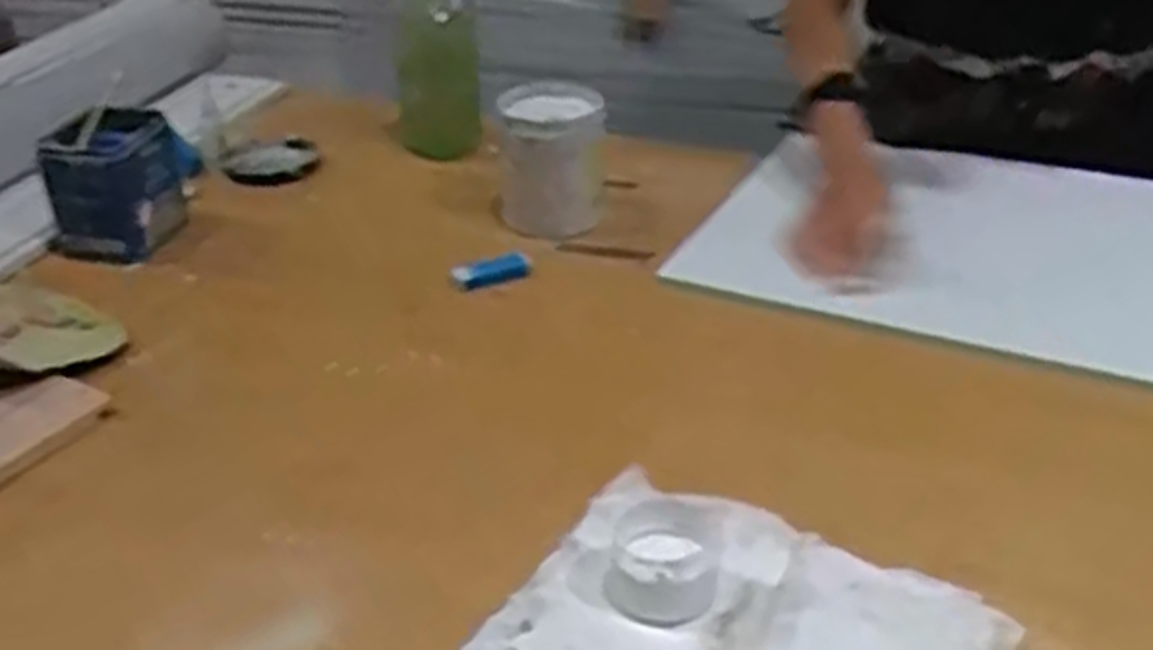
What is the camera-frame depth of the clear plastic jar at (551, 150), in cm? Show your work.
Edges: (551, 79), (551, 240)
Actual size across the view ≈ 15.3 cm
Apparent size = 240 − 79 = 161 px
Focal length ≈ 1230 px
Depth = focal length × actual size ÷ apparent size = 1230 × 15.3 ÷ 161 = 116.9 cm
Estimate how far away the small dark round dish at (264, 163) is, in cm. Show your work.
Edges: (221, 169), (320, 155)
Actual size across the view ≈ 10.7 cm
Apparent size = √((320 − 221)² + (169 − 155)²) = 100 px
Depth = focal length × actual size ÷ apparent size = 1230 × 10.7 ÷ 100 = 131.6 cm
